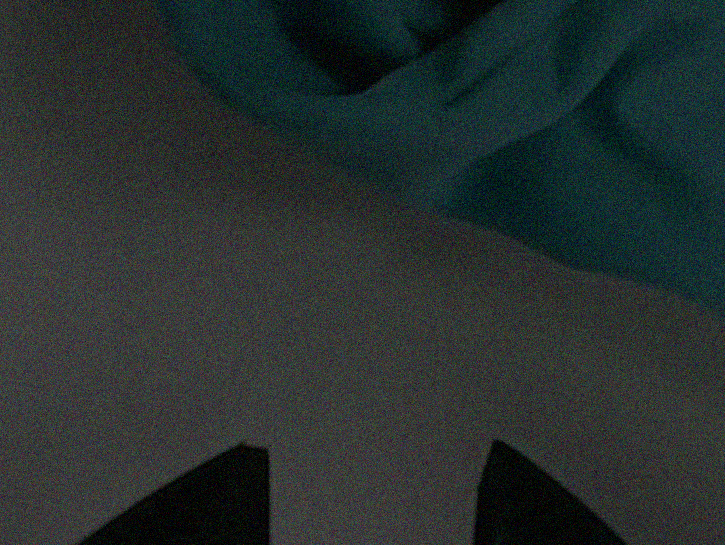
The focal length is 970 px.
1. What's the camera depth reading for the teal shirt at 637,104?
14.5 centimetres
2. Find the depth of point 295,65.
14.8 centimetres
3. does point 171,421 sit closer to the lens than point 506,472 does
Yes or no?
no
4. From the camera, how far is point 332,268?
20.1 centimetres
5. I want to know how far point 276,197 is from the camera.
20.4 centimetres
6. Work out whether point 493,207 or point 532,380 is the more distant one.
point 532,380
